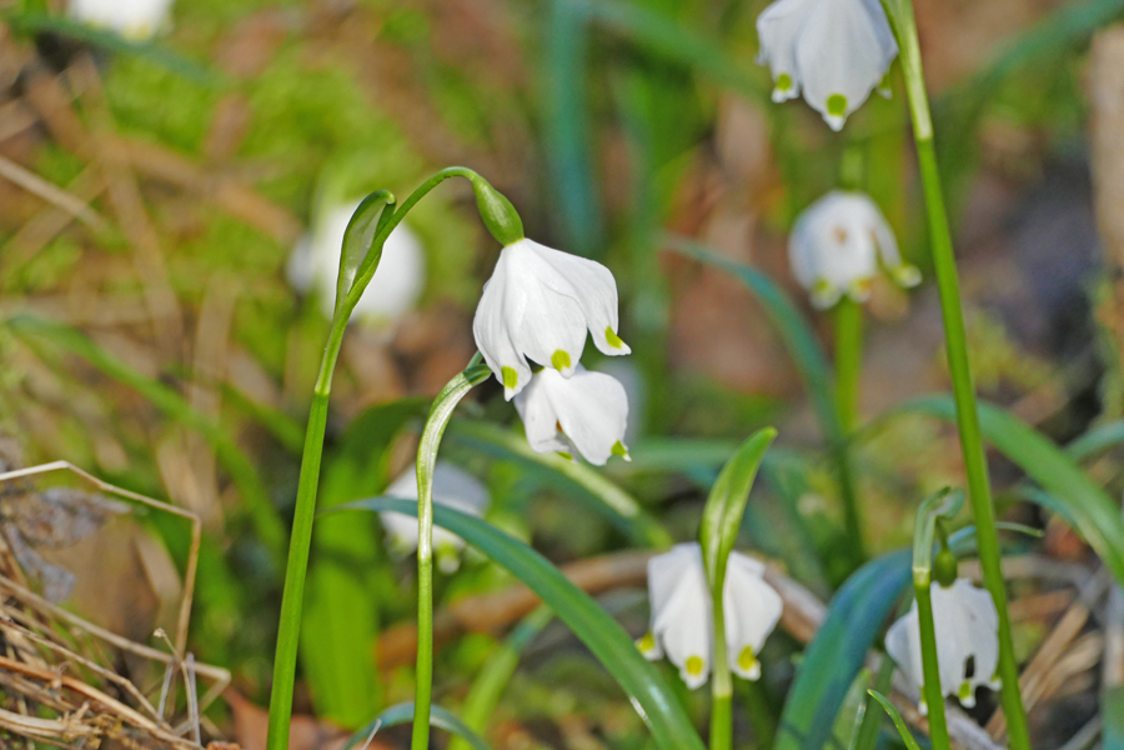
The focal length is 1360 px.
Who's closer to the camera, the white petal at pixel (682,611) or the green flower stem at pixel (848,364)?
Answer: The white petal
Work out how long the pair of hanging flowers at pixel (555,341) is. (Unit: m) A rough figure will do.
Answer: About 0.04 m
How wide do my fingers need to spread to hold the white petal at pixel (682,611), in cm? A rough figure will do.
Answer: About 1 cm
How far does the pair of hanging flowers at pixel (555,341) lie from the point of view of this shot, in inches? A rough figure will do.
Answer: About 8 in
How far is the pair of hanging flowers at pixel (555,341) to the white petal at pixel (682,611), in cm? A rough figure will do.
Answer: About 6 cm
